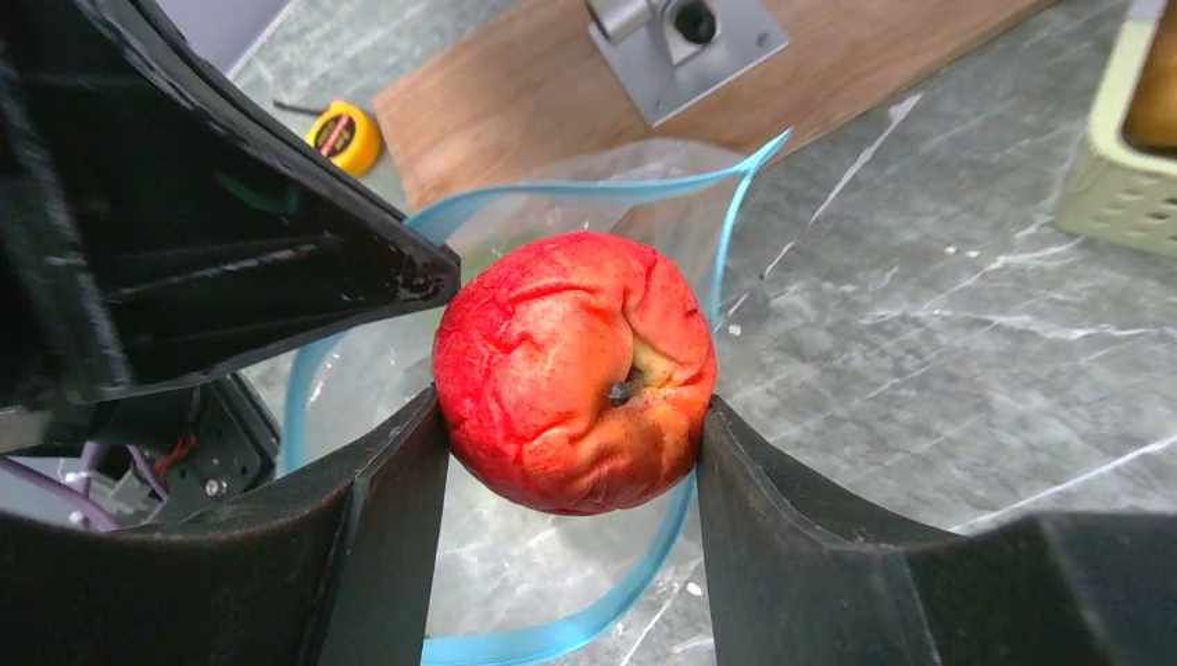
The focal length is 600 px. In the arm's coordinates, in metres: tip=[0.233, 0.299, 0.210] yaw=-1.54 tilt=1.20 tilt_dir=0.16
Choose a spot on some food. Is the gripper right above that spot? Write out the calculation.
Food: pixel (573, 353)
Going straight down, the gripper lands at: (576, 405)
Gap right in the image ≈ 0.012 m
Gap up in the image ≈ 0.004 m
Image right, in the arm's axes = (cos(yaw), sin(yaw)) = (cos(-1.54), sin(-1.54)) = (0.031, -1.000)
Image up, in the arm's axes = (-sin(yaw), cos(yaw)) = (1.000, 0.031)
Move = gap right × image right + gap up × image up = 0.012 × (0.031, -1.000) + 0.004 × (1.000, 0.031) = (0.004, -0.012) m
Target = tip + move = (0.233, 0.299) + (0.004, -0.012) = (0.237, 0.287) m
Distance to move = √(0.004² + (-0.012)²) = 0.013 m
Lined up (within 0.02 m)? 0.013 < 0.02, so yes
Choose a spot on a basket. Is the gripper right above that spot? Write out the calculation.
Basket: pixel (1118, 200)
Going straight down, the gripper lands at: (576, 405)
Gap right in the image ≈ 0.195 m
Gap up in the image ≈ 0.107 m
Image right, in the arm's axes = (cos(yaw), sin(yaw)) = (cos(-1.54), sin(-1.54)) = (0.031, -1.000)
Image up, in the arm's axes = (-sin(yaw), cos(yaw)) = (1.000, 0.031)
Move = gap right × image right + gap up × image up = 0.195 × (0.031, -1.000) + 0.107 × (1.000, 0.031) = (0.113, -0.192) m
Target = tip + move = (0.233, 0.299) + (0.113, -0.192) = (0.346, 0.107) m
Distance to move = √(0.113² + (-0.192)²) = 0.223 m
Lined up (within 0.02 m)? 0.223 ≥ 0.02, so no
